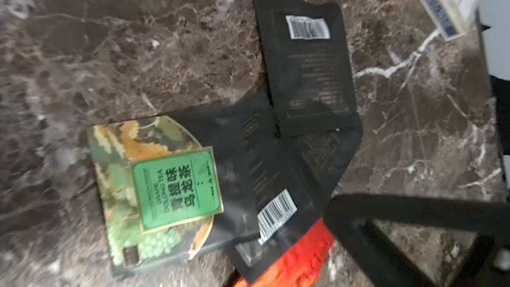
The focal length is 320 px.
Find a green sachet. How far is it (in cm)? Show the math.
Location: (159, 194)
Opposite edges: (101, 201), (248, 175)
Apparent size = √((248 − 101)² + (201 − 175)²) = 149 px
True size ≈ 8.9 cm
Distance = focal length × true size ÷ apparent size = 320 × 8.9 ÷ 149 = 19.1 cm
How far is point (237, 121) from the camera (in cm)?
20.5
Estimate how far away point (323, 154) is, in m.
0.23
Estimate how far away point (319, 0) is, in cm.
24.2
